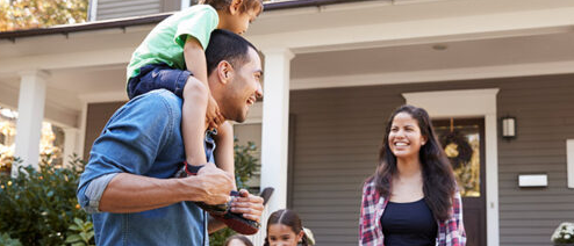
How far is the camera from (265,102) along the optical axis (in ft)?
23.0

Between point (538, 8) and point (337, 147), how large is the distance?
138 inches

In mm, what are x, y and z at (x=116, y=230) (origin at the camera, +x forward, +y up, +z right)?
(1321, -210, -331)

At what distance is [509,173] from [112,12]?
20.1 feet

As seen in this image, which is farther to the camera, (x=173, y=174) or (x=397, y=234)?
(x=397, y=234)

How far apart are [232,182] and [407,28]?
5626 millimetres

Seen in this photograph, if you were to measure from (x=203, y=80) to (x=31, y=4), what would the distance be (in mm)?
19743

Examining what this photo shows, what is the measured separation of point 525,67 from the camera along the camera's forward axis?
8.22 metres

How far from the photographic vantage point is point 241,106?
1.54m

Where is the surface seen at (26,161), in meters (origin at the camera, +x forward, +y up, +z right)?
(8.22, -0.47, -3.12)

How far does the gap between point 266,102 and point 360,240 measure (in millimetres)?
4118

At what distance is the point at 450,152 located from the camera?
338 inches

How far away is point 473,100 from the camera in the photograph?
27.5 ft

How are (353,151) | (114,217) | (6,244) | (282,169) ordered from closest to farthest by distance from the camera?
(114,217)
(6,244)
(282,169)
(353,151)

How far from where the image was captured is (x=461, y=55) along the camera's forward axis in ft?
26.1

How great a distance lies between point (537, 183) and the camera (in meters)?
7.92

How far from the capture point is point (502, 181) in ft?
26.7

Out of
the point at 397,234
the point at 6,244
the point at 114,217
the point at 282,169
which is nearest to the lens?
the point at 114,217

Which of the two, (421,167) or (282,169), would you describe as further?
(282,169)

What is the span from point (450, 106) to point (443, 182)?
571cm

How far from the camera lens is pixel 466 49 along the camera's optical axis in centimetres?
773

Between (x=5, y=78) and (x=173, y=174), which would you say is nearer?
(x=173, y=174)

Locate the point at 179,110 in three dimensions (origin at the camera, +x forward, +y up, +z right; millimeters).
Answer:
(1413, 25, -223)
